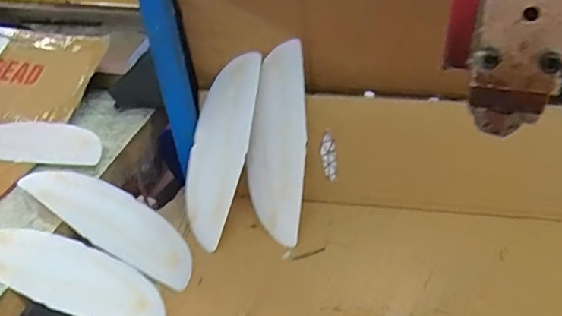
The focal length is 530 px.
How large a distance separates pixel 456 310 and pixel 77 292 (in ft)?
1.190

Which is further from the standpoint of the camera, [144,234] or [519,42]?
[144,234]

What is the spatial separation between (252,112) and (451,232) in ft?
0.850

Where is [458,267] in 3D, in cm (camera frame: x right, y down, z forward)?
(18.2, 11.2, 54.4)

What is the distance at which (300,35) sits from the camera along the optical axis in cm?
58.3

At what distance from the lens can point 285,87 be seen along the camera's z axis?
58.7 centimetres

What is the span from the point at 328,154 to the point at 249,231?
12.6cm

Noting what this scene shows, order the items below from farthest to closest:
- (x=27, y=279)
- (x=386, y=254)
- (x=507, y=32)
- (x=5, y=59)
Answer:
(x=5, y=59) > (x=386, y=254) > (x=27, y=279) > (x=507, y=32)

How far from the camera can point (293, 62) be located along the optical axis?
0.579 m

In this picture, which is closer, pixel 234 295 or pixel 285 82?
pixel 234 295

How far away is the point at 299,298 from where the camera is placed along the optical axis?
525 millimetres

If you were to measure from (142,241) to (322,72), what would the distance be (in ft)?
0.912

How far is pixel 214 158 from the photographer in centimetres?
60.4

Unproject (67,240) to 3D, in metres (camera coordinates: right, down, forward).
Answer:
(-0.226, 0.087, 0.563)

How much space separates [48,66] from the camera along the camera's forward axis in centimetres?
76.1

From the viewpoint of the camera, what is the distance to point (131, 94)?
0.744 metres

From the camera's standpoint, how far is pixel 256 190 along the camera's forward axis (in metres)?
0.616

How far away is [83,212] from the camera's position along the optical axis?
1.916ft

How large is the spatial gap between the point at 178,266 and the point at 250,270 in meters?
0.079

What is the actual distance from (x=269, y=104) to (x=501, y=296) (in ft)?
1.015

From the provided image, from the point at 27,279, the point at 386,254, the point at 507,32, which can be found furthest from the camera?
the point at 386,254

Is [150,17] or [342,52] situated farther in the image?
[342,52]

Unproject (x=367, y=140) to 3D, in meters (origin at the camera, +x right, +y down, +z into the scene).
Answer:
(0.099, -0.020, 0.610)
